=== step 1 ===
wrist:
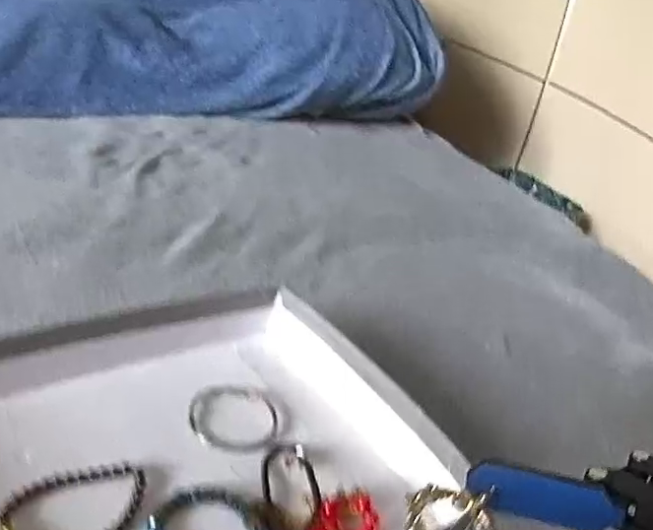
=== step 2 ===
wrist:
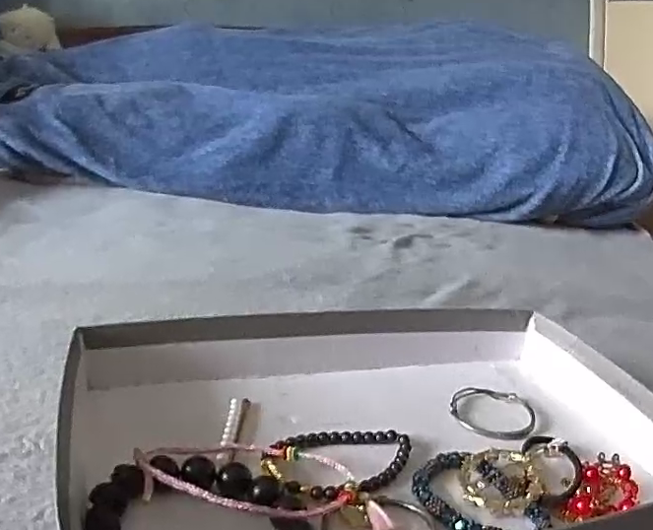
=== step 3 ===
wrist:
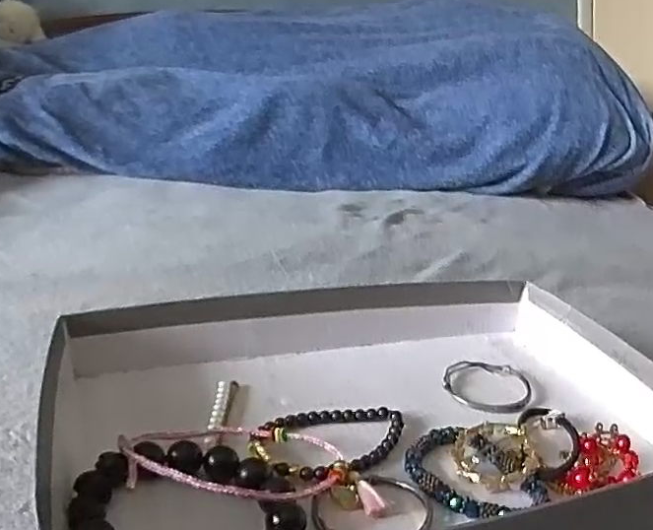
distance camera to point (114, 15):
1.565m
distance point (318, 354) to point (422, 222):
0.388m
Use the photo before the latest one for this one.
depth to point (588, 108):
1.046m
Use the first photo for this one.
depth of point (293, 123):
1.002m
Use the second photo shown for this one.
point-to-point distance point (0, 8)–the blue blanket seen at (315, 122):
1.090m
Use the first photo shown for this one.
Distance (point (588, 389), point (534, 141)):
1.243m
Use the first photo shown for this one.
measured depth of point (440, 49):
1.134m
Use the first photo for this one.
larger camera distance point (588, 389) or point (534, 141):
point (534, 141)
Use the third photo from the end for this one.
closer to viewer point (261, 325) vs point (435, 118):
point (261, 325)
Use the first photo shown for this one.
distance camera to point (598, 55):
1.391m
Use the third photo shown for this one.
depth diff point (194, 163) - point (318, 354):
0.604m
